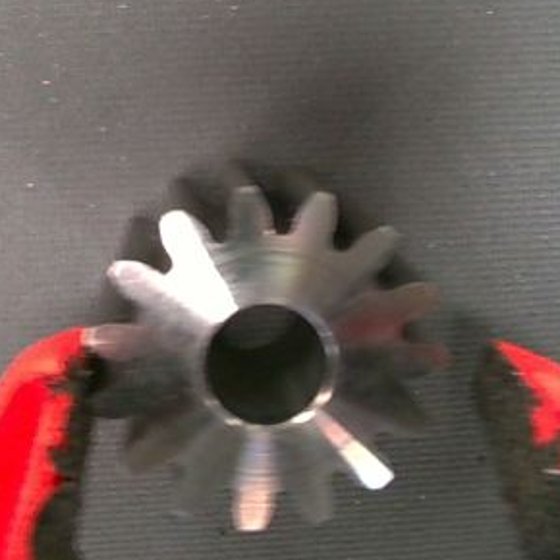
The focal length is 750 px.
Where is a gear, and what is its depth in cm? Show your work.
Location: (271, 336)
Opposite edges: (230, 207), (324, 520)
Size in the image = √((324 - 230)² + (520 - 207)²) = 327 px
Physical size ≈ 3.7 cm
Distance = focal length × physical size / size in the image = 750 × 3.7 / 327 = 8.5 cm
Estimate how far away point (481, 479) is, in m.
0.118
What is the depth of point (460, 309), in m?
0.114
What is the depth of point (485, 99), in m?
0.109
